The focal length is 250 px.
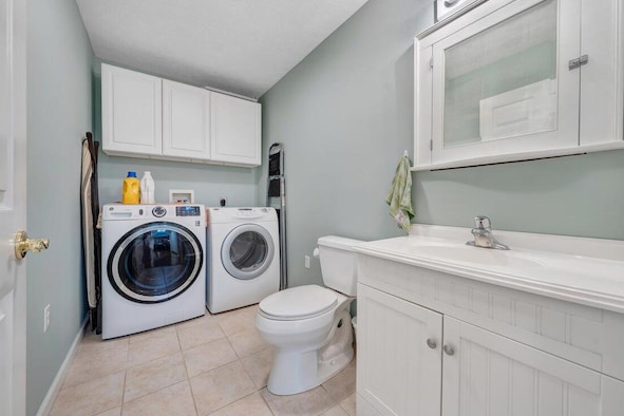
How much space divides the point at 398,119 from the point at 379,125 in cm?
14

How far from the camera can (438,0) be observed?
1252 mm

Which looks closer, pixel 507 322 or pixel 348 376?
pixel 507 322

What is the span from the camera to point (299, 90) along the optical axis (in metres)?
2.31

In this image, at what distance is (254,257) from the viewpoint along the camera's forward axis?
7.91 feet

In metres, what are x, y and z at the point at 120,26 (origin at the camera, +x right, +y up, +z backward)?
(-1.46, 1.38, -1.80)

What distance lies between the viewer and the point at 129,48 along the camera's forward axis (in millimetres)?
2040

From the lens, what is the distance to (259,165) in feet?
9.57

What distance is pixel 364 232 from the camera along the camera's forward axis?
5.57 ft

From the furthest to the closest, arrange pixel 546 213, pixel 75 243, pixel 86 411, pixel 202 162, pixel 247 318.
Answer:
pixel 202 162 → pixel 247 318 → pixel 75 243 → pixel 86 411 → pixel 546 213

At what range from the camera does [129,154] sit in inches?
87.8

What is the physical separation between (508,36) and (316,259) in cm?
176

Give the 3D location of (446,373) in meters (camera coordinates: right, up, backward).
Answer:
(0.45, -0.55, -0.85)

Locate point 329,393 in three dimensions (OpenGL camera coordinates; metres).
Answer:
(0.09, -1.00, -1.34)

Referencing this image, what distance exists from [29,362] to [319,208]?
1.77m

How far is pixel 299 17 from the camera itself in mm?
1748

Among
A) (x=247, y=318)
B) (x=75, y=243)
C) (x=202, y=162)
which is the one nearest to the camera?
(x=75, y=243)

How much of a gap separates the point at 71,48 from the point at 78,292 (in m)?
1.66

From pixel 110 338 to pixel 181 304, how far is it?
1.61 ft

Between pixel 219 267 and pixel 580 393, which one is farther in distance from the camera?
pixel 219 267

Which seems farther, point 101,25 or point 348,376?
point 101,25

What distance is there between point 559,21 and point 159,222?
247 cm

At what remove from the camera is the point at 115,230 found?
5.72 feet
